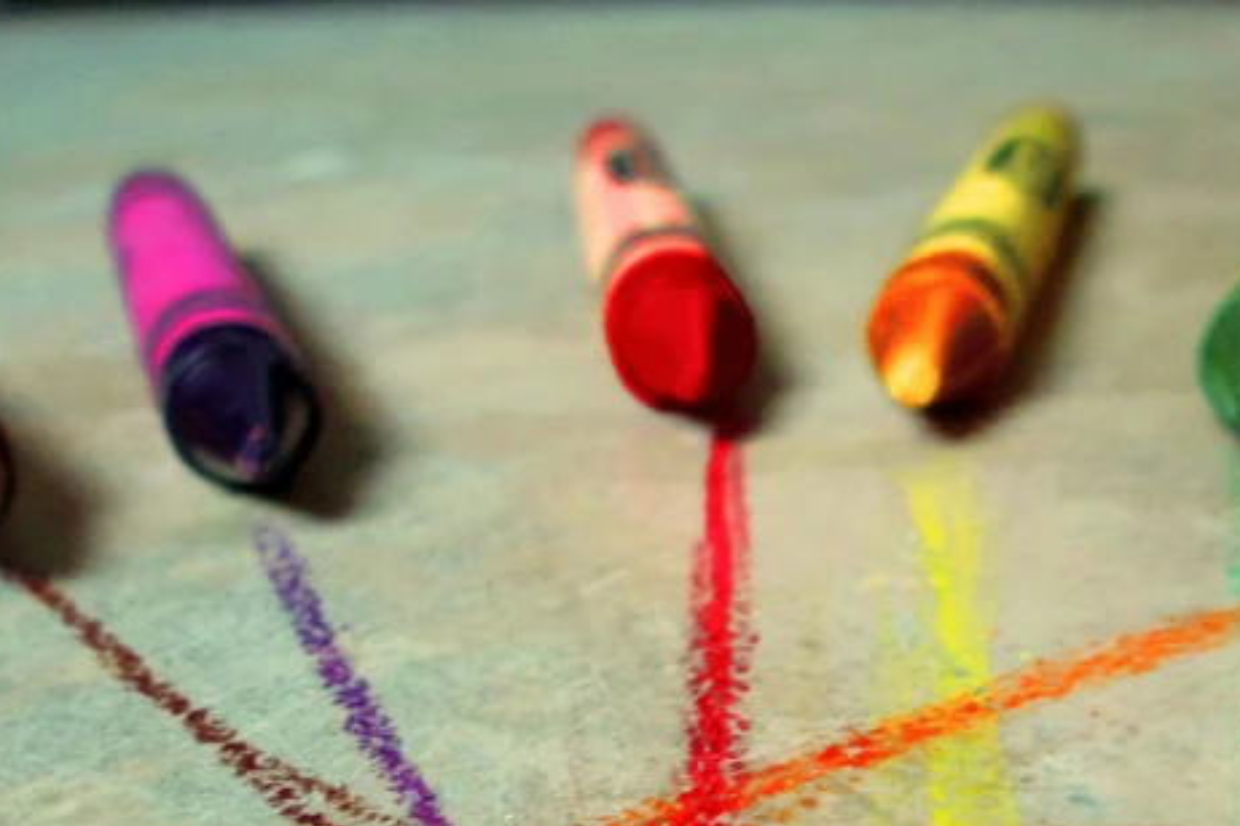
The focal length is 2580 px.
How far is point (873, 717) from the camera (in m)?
0.14
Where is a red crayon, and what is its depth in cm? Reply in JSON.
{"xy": [658, 277], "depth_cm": 16.5}
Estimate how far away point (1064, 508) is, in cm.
15.8
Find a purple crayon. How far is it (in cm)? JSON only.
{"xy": [210, 339], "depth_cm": 15.7}
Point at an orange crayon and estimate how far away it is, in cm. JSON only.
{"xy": [975, 266], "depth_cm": 16.6}
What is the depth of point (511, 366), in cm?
18.0
